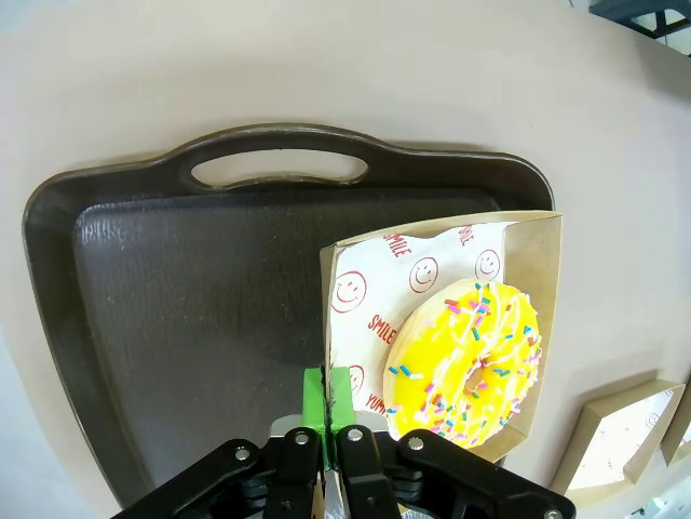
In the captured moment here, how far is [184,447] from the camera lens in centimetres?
24.2

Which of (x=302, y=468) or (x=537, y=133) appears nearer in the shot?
(x=302, y=468)

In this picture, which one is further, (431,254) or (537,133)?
(537,133)

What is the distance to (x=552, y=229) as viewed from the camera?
0.585 feet

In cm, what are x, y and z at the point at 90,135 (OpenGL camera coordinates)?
(-13.9, 7.3, -18.0)

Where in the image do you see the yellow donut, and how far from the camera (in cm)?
(466, 362), 15.8 cm

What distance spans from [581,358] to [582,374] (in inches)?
0.71

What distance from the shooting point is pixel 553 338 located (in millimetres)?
255

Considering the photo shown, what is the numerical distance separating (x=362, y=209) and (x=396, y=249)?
0.190ft

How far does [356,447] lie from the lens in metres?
0.095

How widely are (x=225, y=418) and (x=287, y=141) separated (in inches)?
7.05

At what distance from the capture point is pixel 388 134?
0.658 ft

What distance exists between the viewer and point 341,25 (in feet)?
0.592

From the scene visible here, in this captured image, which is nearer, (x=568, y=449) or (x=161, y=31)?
(x=161, y=31)

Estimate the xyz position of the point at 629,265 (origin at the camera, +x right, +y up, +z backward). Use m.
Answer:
(0.226, 0.001, -0.246)

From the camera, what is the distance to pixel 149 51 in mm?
171

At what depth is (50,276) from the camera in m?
0.182

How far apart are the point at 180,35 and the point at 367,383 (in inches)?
7.83
